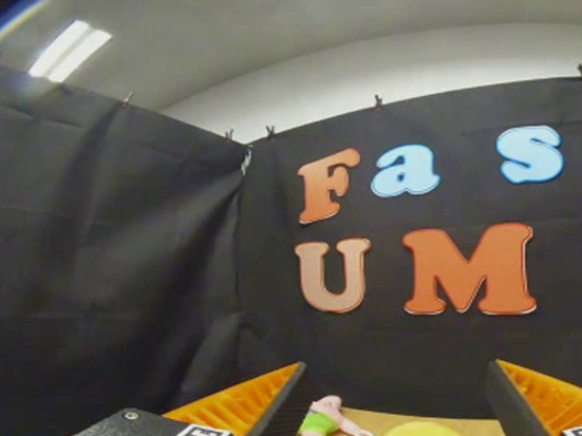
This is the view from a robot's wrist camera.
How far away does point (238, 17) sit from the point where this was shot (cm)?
Point (238, 17) sits about 181.9 cm away.
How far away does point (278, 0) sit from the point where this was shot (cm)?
Point (278, 0) sits about 169.6 cm away.
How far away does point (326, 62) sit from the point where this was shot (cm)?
Point (326, 62) sits about 205.7 cm away.
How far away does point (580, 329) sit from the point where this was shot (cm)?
Point (580, 329) sits about 55.2 cm away.
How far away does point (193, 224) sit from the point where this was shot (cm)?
Point (193, 224) sits about 116.3 cm away.
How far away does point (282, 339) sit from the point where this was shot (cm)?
Point (282, 339) sits about 106.9 cm away.
